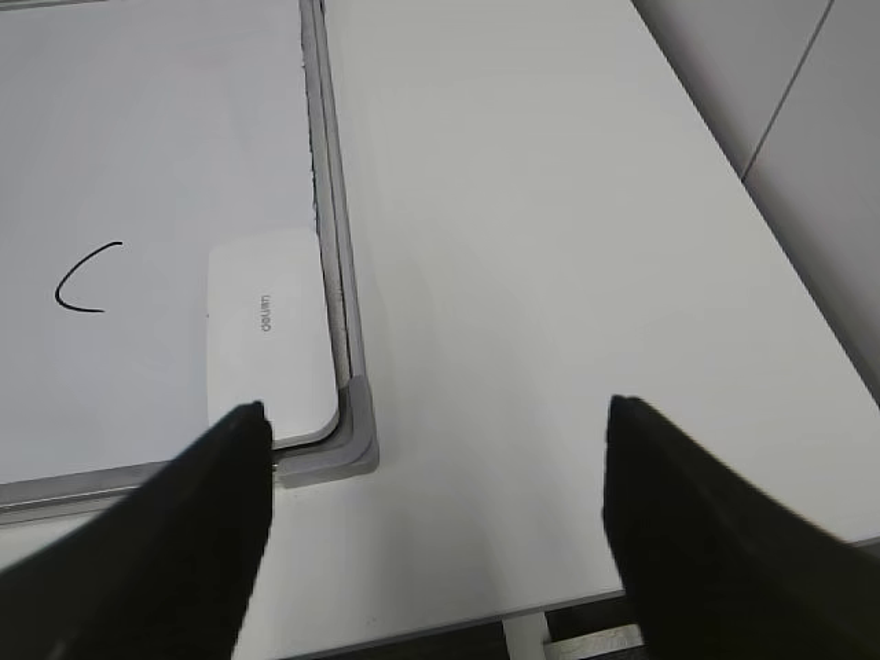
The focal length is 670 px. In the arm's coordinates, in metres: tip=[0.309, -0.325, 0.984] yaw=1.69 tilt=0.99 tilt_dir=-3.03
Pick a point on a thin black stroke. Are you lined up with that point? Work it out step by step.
Thin black stroke: at (112, 244)
Where the gripper would land, going straight down: (423, 618)
Error right in the image ≈ -0.190 m
Error up in the image ≈ 0.214 m
Image right, in the arm's axes = (cos(yaw), sin(yaw)) = (cos(1.69), sin(1.69)) = (-0.119, 0.993)
Image up, in the arm's axes = (-sin(yaw), cos(yaw)) = (-0.993, -0.119)
Move = error right * image right + error up * image up = -0.190 * (-0.119, 0.993) + 0.214 * (-0.993, -0.119) = (-0.190, -0.214) m
Goal = tip + move = (0.309, -0.325) + (-0.190, -0.214) = (0.119, -0.539) m
Distance to move = sqrt((-0.190)^2 + (-0.214)^2) = 0.286 m
Lined up (within 0.02 m)? 0.286 >= 0.02, so no
